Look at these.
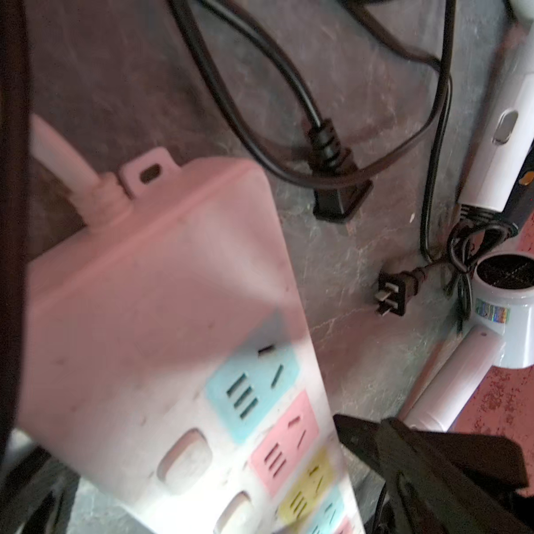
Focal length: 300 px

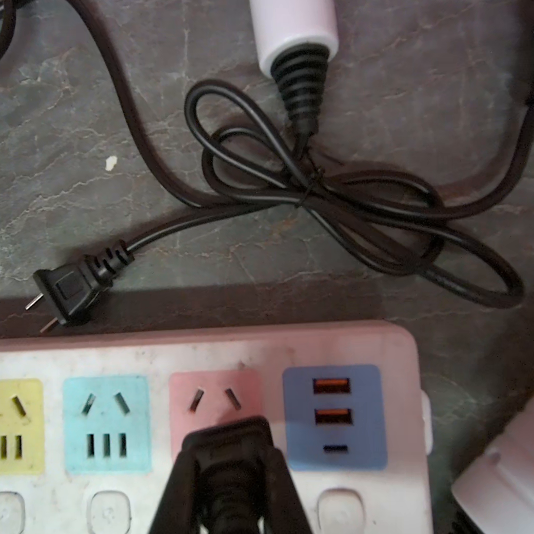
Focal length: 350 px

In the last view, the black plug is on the left.
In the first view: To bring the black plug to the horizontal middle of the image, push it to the left.
